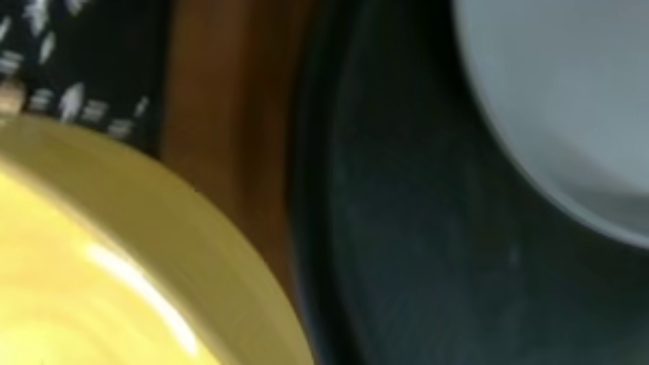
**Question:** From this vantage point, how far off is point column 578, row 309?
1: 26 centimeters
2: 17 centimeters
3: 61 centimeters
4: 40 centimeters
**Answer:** 1: 26 centimeters

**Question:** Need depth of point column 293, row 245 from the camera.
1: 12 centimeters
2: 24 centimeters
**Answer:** 2: 24 centimeters

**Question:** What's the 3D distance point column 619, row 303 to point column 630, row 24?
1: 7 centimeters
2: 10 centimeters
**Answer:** 2: 10 centimeters

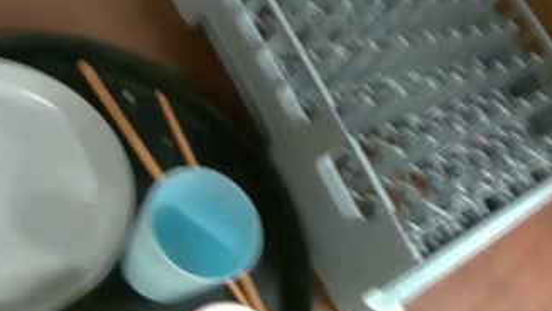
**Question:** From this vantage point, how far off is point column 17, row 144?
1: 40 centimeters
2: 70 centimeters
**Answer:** 1: 40 centimeters

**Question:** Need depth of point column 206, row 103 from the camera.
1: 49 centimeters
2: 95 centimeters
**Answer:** 1: 49 centimeters

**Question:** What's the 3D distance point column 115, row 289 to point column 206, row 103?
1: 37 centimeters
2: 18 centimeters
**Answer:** 2: 18 centimeters

